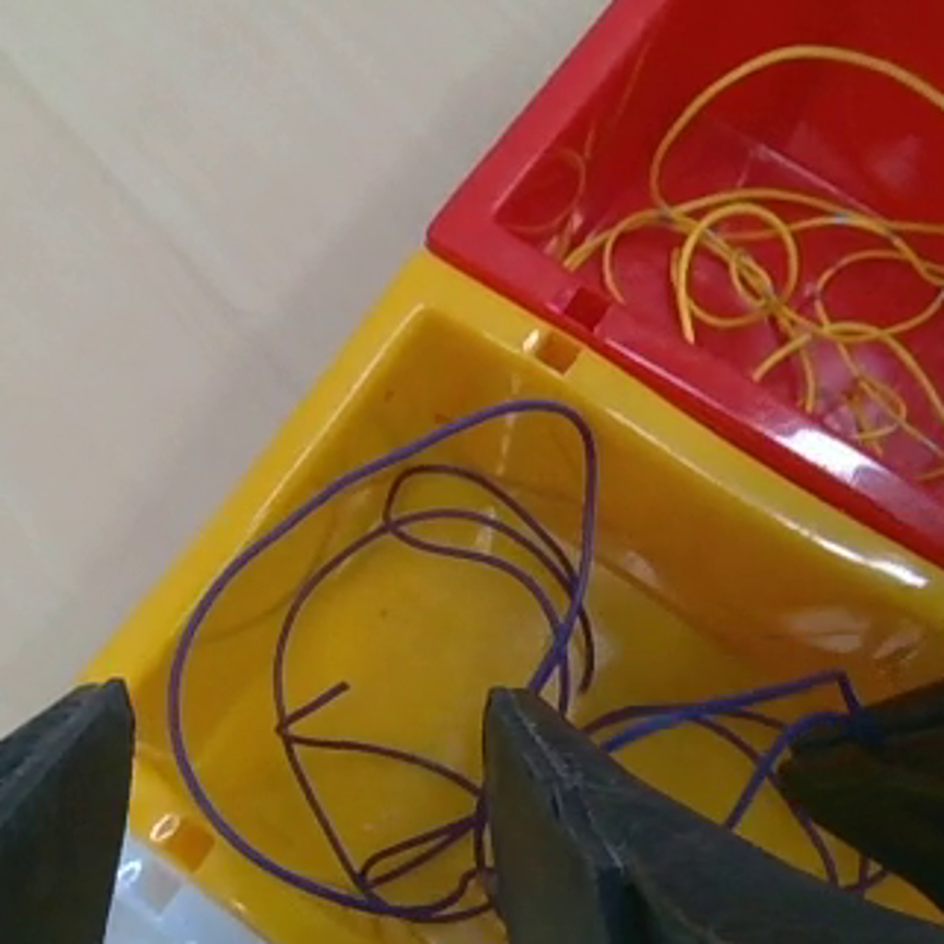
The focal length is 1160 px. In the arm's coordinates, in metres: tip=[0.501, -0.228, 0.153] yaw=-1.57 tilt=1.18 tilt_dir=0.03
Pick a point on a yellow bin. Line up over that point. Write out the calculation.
Yellow bin: pixel (736, 580)
Where the gripper would land: (364, 802)
Offset right in the picture ≈ 0.079 m
Offset up in the picture ≈ 0.039 m
Picture right, in the arm's axes = (cos(yaw), sin(yaw)) = (cos(-1.57), sin(-1.57)) = (0.001, -1.000)
Picture up, in the arm's axes = (-sin(yaw), cos(yaw)) = (1.000, 0.001)
Move = offset right · picture right + offset up · picture up = 0.079 · (0.001, -1.000) + 0.039 · (1.000, 0.001) = (0.039, -0.079) m
New position = tip + move = (0.501, -0.228) + (0.039, -0.079) = (0.540, -0.307) m
Length of the move = √(0.039² + (-0.079)²) = 0.088 m
Lined up before the move (within 0.02 m)? 0.088 ≥ 0.02, so no
